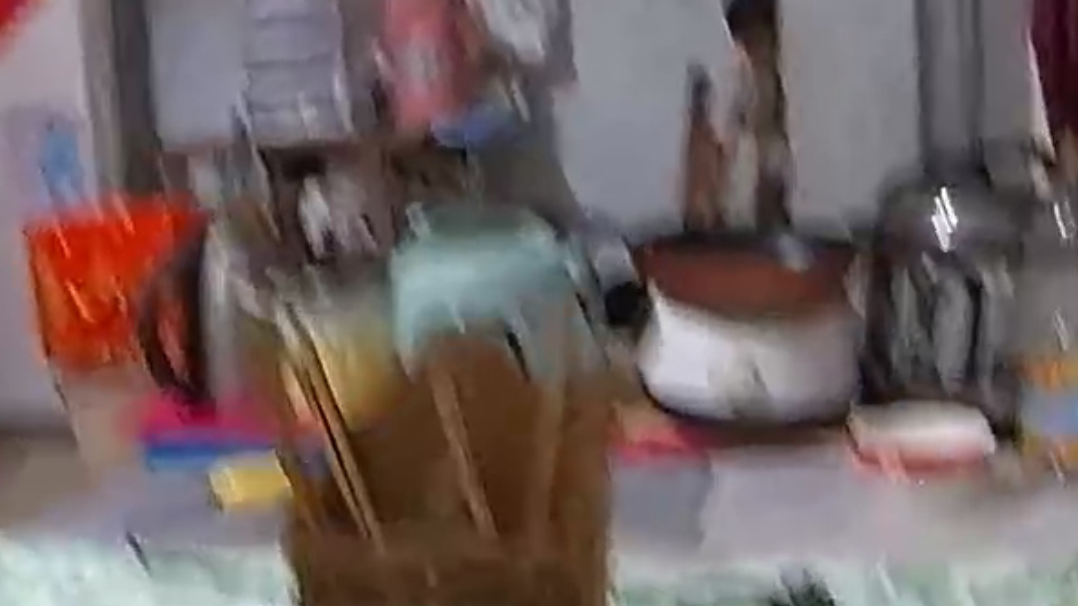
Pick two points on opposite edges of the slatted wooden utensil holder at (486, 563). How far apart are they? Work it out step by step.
True size ~ 14.7 cm
Endpoints: (293, 567), (609, 562)
Size in the image = sqrt((609 - 293)**2 + (567 - 562)**2) = 316 px
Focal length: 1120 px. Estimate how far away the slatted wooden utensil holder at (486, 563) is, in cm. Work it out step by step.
Depth = focal length * true size / size in the image = 1120 * 14.7 / 316 = 52.1 cm
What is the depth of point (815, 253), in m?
1.07
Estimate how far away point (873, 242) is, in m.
1.11
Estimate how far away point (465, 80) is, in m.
2.40
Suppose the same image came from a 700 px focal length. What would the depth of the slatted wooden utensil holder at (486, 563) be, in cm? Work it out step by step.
Depth = focal length * true size / size in the image = 700 * 14.7 / 316 = 32.6 cm
